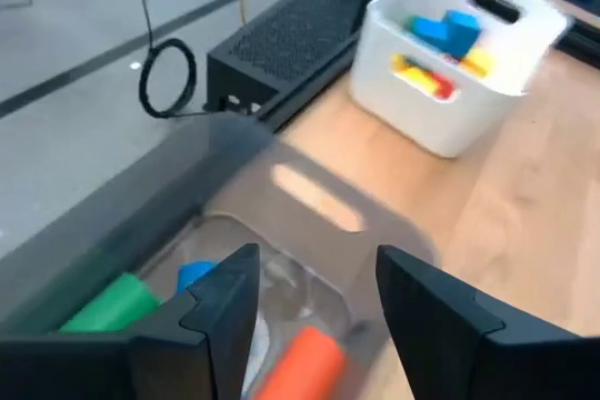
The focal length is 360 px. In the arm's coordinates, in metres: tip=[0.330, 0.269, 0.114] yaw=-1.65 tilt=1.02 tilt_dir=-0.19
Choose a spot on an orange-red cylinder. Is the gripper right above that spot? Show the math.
Orange-red cylinder: at (306, 356)
Spot straight below the gripper: (265, 366)
Error right in the picture ~ 0.016 m
Error up in the picture ~ -0.003 m
Picture right, in the arm's axes = (cos(yaw), sin(yaw)) = (cos(-1.65), sin(-1.65)) = (-0.079, -0.997)
Picture up, in the arm's axes = (-sin(yaw), cos(yaw)) = (0.997, -0.079)
Move = error right * picture right + error up * picture up = 0.016 * (-0.079, -0.997) + (-0.003) * (0.997, -0.079) = (-0.004, -0.016) m
Goal = tip + move = (0.330, 0.269) + (-0.004, -0.016) = (0.326, 0.253) m
Distance to move = sqrt((-0.004)**2 + (-0.016)**2) = 0.016 m
Lined up (within 0.02 m)? 0.016 < 0.02, so yes
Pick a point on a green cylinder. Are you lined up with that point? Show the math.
Green cylinder: at (109, 308)
Spot straight below the gripper: (265, 366)
Error right in the picture ~ -0.080 m
Error up in the picture ~ 0.013 m
Picture right, in the arm's axes = (cos(yaw), sin(yaw)) = (cos(-1.65), sin(-1.65)) = (-0.079, -0.997)
Picture up, in the arm's axes = (-sin(yaw), cos(yaw)) = (0.997, -0.079)
Move = error right * picture right + error up * picture up = -0.080 * (-0.079, -0.997) + 0.013 * (0.997, -0.079) = (0.019, 0.079) m
Goal = tip + move = (0.330, 0.269) + (0.019, 0.079) = (0.349, 0.348) m
Distance to move = sqrt(0.019**2 + 0.079**2) = 0.081 m
Lined up (within 0.02 m)? 0.081 >= 0.02, so no
